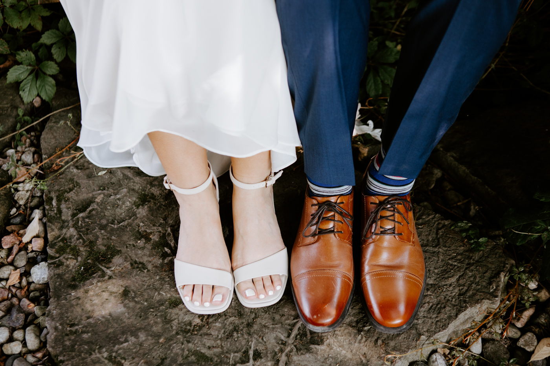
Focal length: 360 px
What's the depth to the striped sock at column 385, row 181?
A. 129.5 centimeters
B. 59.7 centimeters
B.
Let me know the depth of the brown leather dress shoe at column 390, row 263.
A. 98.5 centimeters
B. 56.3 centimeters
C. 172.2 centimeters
B.
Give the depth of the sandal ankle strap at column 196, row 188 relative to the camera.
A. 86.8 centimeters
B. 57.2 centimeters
B.
